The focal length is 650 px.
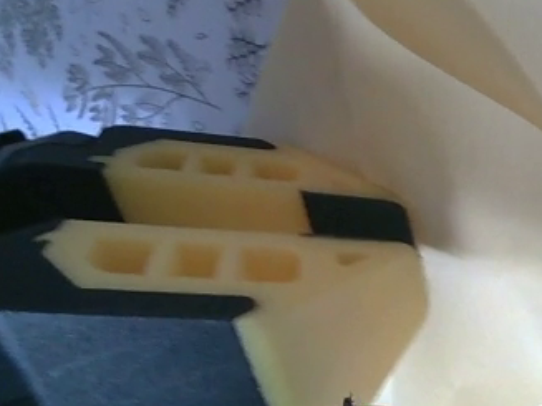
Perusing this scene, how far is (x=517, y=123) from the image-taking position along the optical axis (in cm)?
10.7

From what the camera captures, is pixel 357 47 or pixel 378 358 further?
pixel 357 47

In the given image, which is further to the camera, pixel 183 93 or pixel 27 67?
pixel 27 67

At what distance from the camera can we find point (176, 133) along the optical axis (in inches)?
5.97

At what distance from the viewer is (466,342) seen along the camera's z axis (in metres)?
0.133

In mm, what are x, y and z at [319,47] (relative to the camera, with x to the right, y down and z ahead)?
(11, -34, 140)

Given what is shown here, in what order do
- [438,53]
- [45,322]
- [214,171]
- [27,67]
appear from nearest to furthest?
[45,322]
[438,53]
[214,171]
[27,67]

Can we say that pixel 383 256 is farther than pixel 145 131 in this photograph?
No

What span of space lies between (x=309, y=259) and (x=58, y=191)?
0.056 m

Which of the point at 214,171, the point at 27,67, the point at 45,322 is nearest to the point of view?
the point at 45,322

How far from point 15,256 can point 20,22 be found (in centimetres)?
20.0

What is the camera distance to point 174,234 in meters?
0.112

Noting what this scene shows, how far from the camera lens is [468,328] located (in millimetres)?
132

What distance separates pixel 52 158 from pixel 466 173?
0.082m

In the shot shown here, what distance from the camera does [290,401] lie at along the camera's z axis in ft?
0.322

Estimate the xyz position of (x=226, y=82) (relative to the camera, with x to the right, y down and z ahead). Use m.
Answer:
(-0.011, -0.032, 0.172)

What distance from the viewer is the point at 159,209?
0.133 m

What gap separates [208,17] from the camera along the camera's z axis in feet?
0.556

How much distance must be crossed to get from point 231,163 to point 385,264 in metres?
0.047

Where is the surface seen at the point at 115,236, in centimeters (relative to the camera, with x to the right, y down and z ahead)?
(-2.6, 0.5, 11.1)

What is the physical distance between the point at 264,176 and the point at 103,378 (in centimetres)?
6.0

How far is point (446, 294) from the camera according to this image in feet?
0.438

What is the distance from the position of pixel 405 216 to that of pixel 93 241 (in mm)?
60
